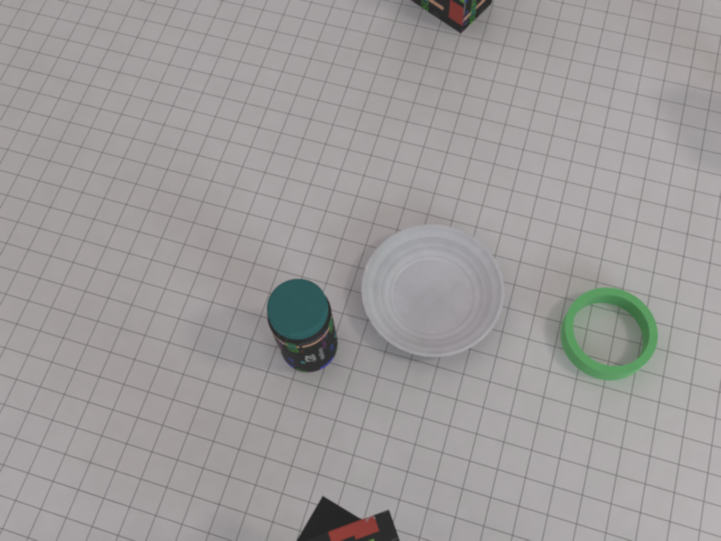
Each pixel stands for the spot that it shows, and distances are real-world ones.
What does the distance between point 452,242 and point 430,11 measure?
32.4 cm

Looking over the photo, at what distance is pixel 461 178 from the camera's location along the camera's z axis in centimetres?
90.4

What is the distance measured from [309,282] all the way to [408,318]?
5.89 inches

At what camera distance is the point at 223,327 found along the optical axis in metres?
0.844

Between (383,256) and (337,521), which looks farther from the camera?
(383,256)

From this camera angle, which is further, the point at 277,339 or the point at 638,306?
the point at 638,306

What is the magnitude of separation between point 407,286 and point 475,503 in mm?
232

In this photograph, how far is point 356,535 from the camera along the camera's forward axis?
44.3 cm

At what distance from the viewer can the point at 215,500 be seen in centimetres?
77.5

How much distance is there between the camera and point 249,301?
2.804ft

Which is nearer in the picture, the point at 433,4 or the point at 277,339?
the point at 277,339

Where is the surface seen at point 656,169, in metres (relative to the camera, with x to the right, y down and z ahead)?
(0.335, -0.115, 0.899)

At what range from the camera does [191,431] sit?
802 millimetres

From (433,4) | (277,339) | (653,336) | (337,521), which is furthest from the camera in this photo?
(433,4)

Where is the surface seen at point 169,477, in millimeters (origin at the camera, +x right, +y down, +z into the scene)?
(-189, 205, 785)

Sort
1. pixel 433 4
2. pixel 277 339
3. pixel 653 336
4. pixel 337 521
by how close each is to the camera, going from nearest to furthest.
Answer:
1. pixel 337 521
2. pixel 277 339
3. pixel 653 336
4. pixel 433 4

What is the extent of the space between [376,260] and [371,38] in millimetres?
311

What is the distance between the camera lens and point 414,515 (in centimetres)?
76.3

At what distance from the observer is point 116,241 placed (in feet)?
2.916

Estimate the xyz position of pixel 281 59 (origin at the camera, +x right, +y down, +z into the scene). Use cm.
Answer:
(-9.8, -26.0, 97.8)

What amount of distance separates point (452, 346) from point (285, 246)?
0.714 ft

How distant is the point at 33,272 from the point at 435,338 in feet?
1.473

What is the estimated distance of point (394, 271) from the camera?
33.64 inches
